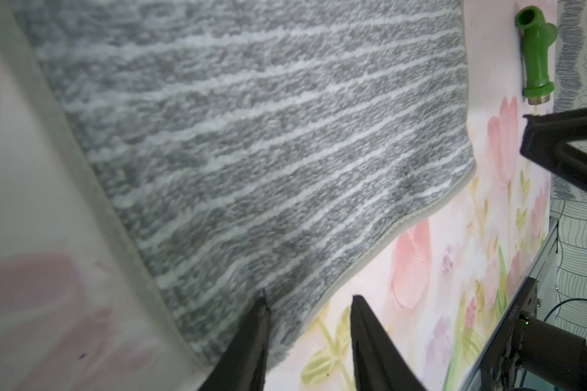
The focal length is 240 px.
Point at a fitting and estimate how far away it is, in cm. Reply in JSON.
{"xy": [539, 38], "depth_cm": 26.2}
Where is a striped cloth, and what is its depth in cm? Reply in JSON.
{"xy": [262, 101], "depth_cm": 8.8}
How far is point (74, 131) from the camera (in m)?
0.063
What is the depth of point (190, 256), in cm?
8.3
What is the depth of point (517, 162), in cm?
30.2
